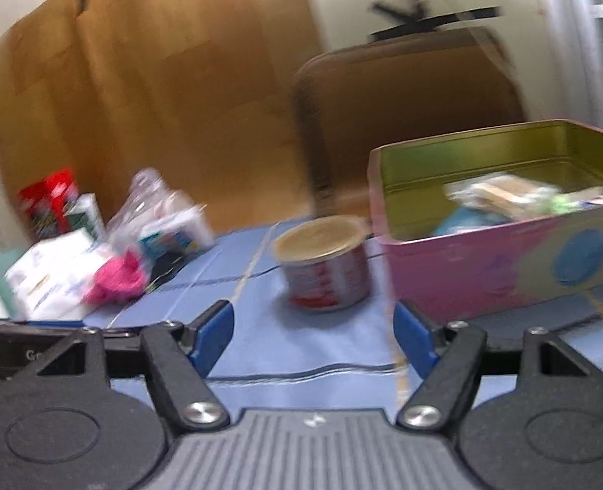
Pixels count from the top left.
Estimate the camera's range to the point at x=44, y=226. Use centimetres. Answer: 52.0 centimetres, roughly.
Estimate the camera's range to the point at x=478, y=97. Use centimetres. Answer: 47.8 centimetres, roughly.
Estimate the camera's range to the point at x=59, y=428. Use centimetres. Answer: 4.6 centimetres, roughly.
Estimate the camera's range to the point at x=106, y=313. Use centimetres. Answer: 39.3 centimetres, roughly.
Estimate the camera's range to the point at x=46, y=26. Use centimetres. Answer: 48.0 centimetres, roughly.
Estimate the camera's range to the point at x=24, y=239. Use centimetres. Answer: 68.2 centimetres, roughly.
